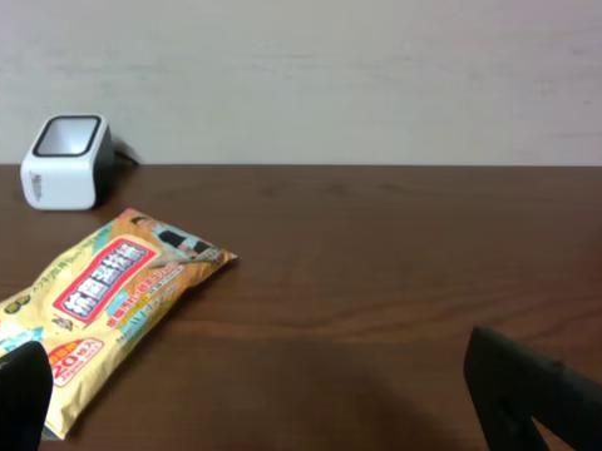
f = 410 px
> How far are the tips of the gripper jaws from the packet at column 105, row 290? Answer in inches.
About 9.4 inches.
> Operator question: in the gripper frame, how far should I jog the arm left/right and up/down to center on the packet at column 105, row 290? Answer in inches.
4.3 inches to the left / 4.0 inches down.
